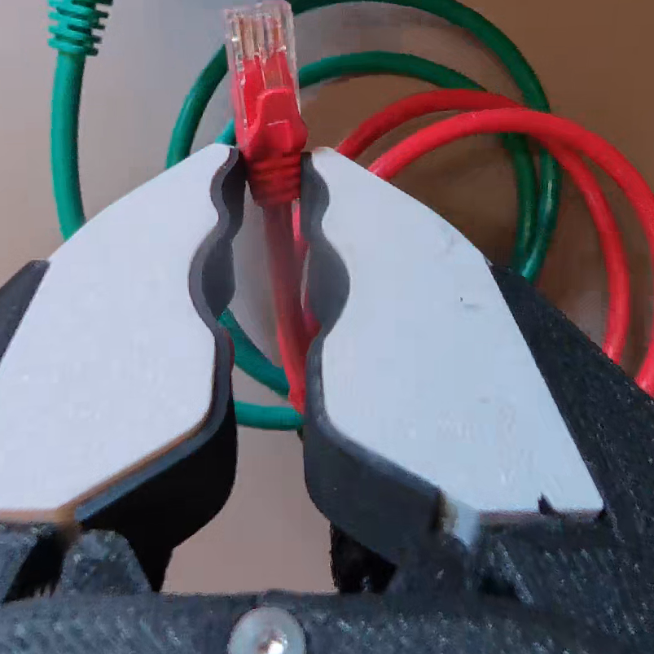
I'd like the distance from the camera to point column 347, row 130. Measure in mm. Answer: 202mm
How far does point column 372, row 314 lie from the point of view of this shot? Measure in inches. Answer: 3.5in
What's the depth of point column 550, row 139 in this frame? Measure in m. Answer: 0.180m
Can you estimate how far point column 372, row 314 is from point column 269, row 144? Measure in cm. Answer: 4.6cm
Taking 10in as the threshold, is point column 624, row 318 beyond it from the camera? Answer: no
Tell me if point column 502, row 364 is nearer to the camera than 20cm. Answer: yes
